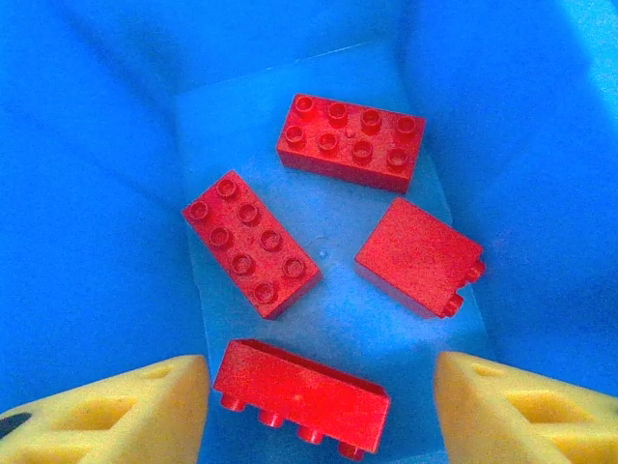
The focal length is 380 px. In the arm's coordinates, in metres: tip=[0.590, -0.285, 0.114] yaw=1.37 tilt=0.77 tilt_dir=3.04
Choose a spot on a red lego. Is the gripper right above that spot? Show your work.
Red lego: at (271, 270)
Where the gripper would land: (333, 368)
Error right in the picture ~ -0.025 m
Error up in the picture ~ 0.040 m
Picture right, in the arm's axes = (cos(yaw), sin(yaw)) = (cos(1.37), sin(1.37)) = (0.199, 0.980)
Picture up, in the arm's axes = (-sin(yaw), cos(yaw)) = (-0.980, 0.199)
Move = error right * picture right + error up * picture up = -0.025 * (0.199, 0.980) + 0.040 * (-0.980, 0.199) = (-0.044, -0.017) m
New position = tip + move = (0.590, -0.285) + (-0.044, -0.017) = (0.546, -0.302) m
Distance to move = sqrt((-0.044)**2 + (-0.017)**2) = 0.047 m
Lined up (within 0.02 m)? 0.047 >= 0.02, so no
